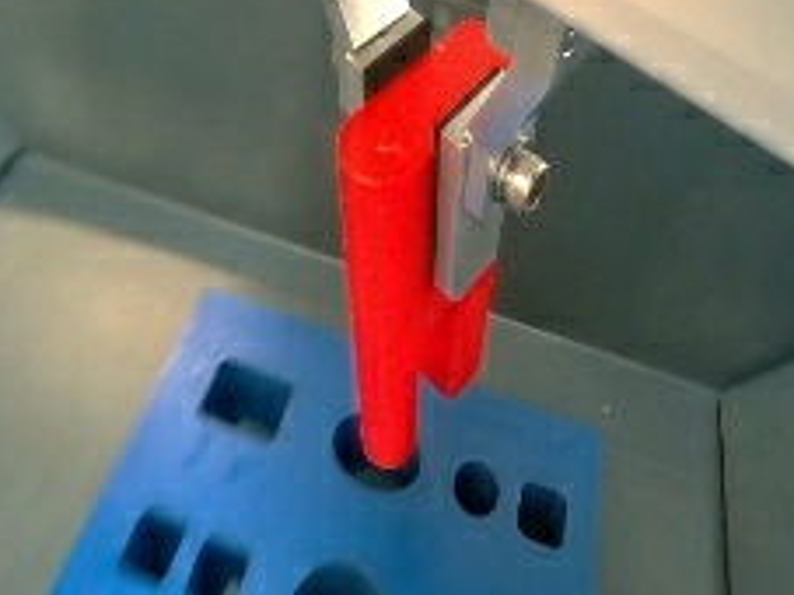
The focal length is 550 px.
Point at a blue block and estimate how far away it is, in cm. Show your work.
Location: (243, 505)
Edges: (78, 542), (592, 542)
Apparent span = 592 - 78 = 514 px
Actual span ≈ 23.7 cm
Distance from the camera = focal length · actual span / apparent span = 550 · 23.7 / 514 = 25.4 cm
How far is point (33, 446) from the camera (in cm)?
31.7
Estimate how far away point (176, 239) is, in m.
0.40
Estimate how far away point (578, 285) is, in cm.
35.1
